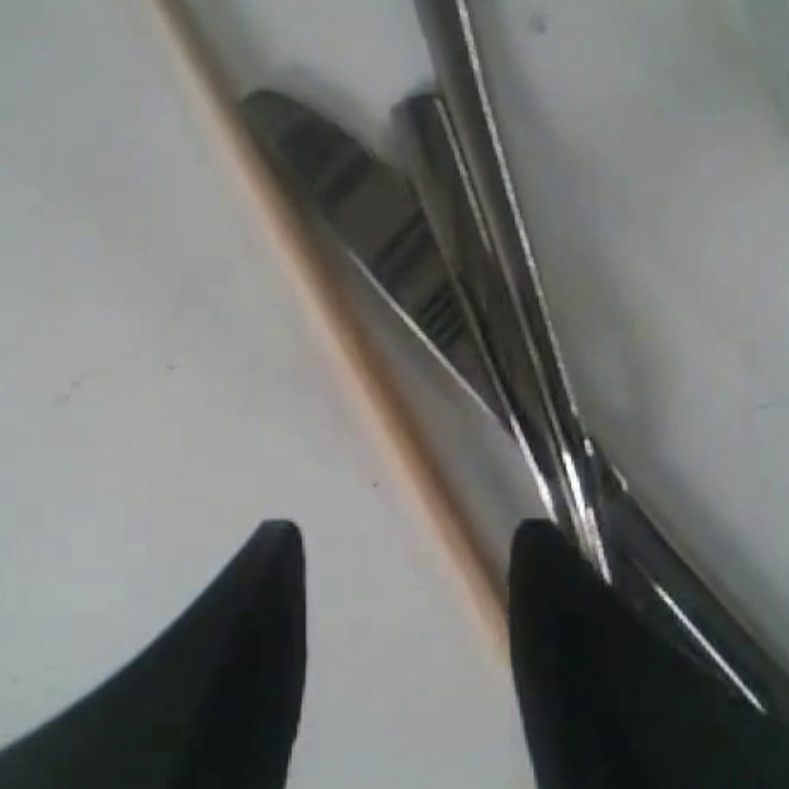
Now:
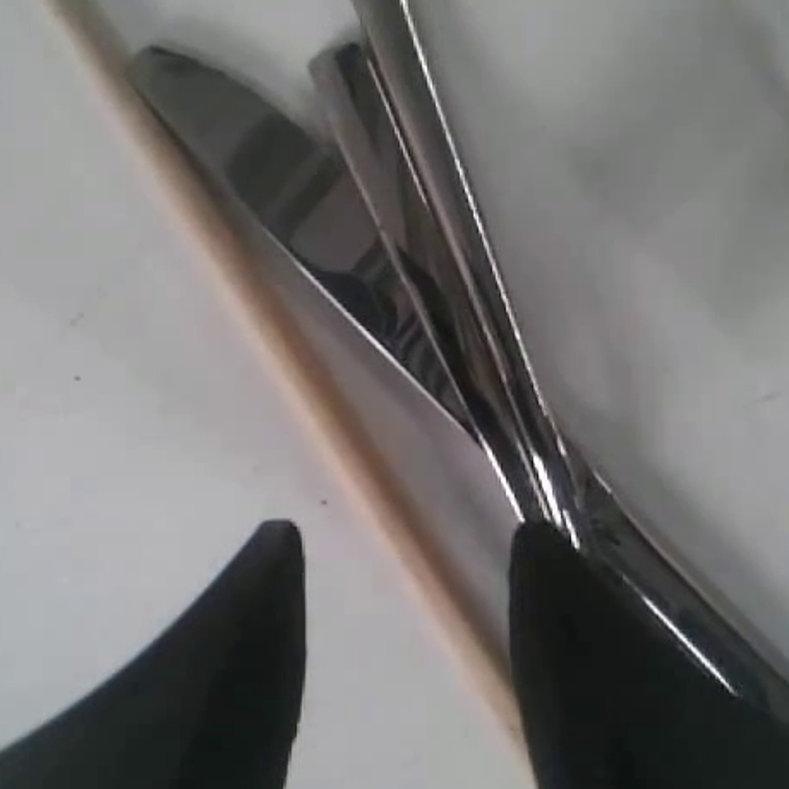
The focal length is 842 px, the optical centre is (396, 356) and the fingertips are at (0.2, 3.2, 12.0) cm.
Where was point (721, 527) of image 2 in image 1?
[723, 521]
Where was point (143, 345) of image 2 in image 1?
[230, 339]
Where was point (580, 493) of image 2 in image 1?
[602, 485]
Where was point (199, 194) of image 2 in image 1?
[290, 214]
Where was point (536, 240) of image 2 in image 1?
[572, 257]
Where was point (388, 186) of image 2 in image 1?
[449, 212]
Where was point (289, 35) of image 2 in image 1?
[375, 85]
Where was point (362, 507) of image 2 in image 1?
[410, 490]
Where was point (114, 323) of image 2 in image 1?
[207, 318]
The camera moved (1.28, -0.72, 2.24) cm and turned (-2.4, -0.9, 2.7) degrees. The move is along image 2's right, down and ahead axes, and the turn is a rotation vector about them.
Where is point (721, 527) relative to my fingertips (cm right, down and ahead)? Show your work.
Match in image 1: (723, 521)
Lens distortion: small
Corrected for the turn = (723, 521) rotated by (2.4, 0.9, -2.7) degrees = (743, 470)
Shift in y = 470 - 527 = -57 px
Pixels from centre = 470 - 356 = 114 px
Depth = (focal length * move down - pixels from centre * move ahead) / shift = (842 * (-0.72) - 114 * 2.24) / (-57) = (-606.24 - 255.36) / (-57) = -861.6 / (-57) = 15.1 cm
Right of the camera = (x - centre x) * depth / focal length = (721 - 396) * 15.1 / 842 = 5.8 cm
Down from the camera = (y - centre y) * depth / focal length = (527 - 356) * 15.1 / 842 = 3.1 cm
From the fingertips = (right, down, depth) - fingertips = (5.8, 3.1, 15.1) - (0.2, 3.2, 12.0) = (5.6, -0.1, 3.1) cm
Is that point where the fingertips would close? no
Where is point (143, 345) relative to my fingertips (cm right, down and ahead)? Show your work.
Match in image 1: (230, 339)
Lens distortion: small
Corrected for the turn = (230, 339) rotated by (2.4, 0.9, -2.7) degrees = (242, 311)
Shift in x = 242 - 143 = 99 px
Pixels from centre = 242 - 396 = -154 px
Depth = (focal length * move right - pixels from centre * move ahead) / shift = (842 * 1.28 - (-154) * 2.24) / 99 = (1077.76 - (-344.96)) / 99 = 1422.72 / 99 = 14.4 cm
Right of the camera = (x - centre x) * depth / focal length = (143 - 396) * 14.4 / 842 = -4.3 cm
Down from the camera = (y - centre y) * depth / focal length = (345 - 356) * 14.4 / 842 = -0.2 cm
From the fingertips = (right, down, depth) - fingertips = (-4.3, -0.2, 14.4) - (0.2, 3.2, 12.0) = (-4.5, -3.4, 2.4) cm
Is that point where the fingertips would close? no
